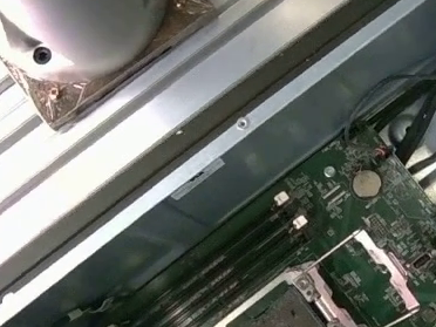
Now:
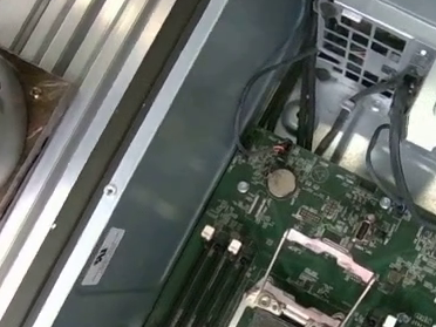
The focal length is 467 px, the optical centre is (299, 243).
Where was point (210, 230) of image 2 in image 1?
[284, 197]
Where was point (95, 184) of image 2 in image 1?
[233, 111]
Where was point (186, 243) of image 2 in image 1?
[255, 199]
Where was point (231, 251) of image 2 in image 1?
[295, 224]
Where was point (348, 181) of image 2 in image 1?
[427, 210]
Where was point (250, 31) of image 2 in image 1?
[414, 34]
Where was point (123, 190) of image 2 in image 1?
[255, 128]
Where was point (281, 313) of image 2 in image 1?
[312, 301]
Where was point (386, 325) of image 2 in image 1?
out of view
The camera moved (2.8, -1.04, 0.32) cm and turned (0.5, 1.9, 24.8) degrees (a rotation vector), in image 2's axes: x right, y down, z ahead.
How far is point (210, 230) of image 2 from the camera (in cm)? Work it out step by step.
Same point in image 1: (284, 197)
Lens distortion: small
Corrected for the turn = (284, 197) rotated by (-0.5, -1.9, -24.8) degrees = (252, 215)
Parallax in x = 252 - 210 = 42 px
Pixels from centre = 252 - 299 = -47 px
Depth = (focal length * move right - pixels from centre * move ahead) / parallax = (467 * 2.8 - (-47) * 0.32) / 42 = (1307.6 - (-15.04)) / 42 = 1322.64 / 42 = 31.5 cm
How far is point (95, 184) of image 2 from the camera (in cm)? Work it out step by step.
Same point in image 1: (233, 111)
Lens distortion: small
Corrected for the turn = (233, 111) rotated by (-0.5, -1.9, -24.8) degrees = (169, 158)
Parallax in x = 169 - 95 = 74 px
Pixels from centre = 169 - 299 = -130 px
Depth = (focal length * move right - pixels from centre * move ahead) / parallax = (467 * 2.8 - (-130) * 0.32) / 74 = (1307.6 - (-41.6)) / 74 = 1349.2 / 74 = 18.2 cm
